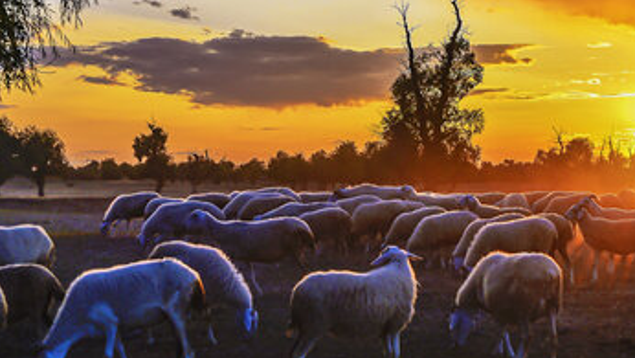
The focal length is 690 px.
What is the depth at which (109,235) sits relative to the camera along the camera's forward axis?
29.9 m

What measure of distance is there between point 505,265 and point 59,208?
45709 mm

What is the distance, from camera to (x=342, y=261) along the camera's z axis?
2084cm

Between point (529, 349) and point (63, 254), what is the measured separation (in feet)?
55.3

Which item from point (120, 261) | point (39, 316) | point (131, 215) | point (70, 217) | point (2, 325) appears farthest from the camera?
point (70, 217)

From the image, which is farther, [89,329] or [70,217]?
[70,217]

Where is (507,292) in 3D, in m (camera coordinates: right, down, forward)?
(2.69, 1.61, 9.73)

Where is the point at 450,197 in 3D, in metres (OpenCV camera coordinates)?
(5.15, 0.72, 26.65)

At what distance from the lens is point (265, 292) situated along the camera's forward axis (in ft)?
52.3

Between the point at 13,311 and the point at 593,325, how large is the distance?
9731 millimetres

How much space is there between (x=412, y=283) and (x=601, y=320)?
5.54 meters

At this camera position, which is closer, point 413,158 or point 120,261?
point 120,261

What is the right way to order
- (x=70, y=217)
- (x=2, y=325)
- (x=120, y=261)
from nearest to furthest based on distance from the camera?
1. (x=2, y=325)
2. (x=120, y=261)
3. (x=70, y=217)

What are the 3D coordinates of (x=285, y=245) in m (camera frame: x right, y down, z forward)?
(-0.72, 1.51, 15.88)

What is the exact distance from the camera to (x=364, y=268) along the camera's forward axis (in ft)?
63.4

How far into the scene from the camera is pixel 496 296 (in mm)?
9831

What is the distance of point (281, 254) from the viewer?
15.8 metres

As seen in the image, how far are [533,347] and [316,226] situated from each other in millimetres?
10752

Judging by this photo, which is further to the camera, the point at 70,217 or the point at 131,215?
the point at 70,217

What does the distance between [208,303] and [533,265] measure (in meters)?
4.80

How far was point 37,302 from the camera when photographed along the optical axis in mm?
10270

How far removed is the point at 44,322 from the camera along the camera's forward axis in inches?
418

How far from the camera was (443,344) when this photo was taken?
11.3 metres
